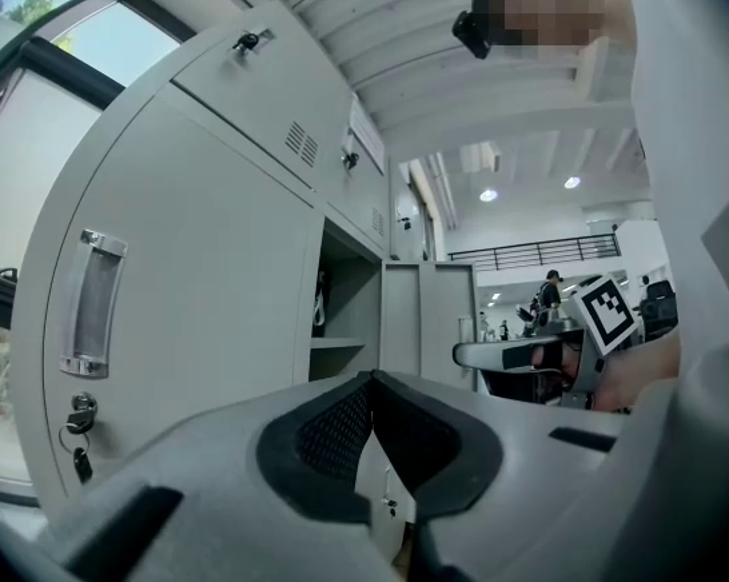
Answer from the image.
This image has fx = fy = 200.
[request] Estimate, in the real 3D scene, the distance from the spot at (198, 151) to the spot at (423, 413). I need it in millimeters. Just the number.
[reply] 282
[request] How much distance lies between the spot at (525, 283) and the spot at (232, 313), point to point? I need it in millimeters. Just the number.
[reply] 6578
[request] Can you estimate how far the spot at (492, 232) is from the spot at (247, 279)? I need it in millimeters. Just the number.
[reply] 6654
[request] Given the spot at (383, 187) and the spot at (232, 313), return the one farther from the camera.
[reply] spot at (383, 187)
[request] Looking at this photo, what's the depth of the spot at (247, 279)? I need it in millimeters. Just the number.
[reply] 207
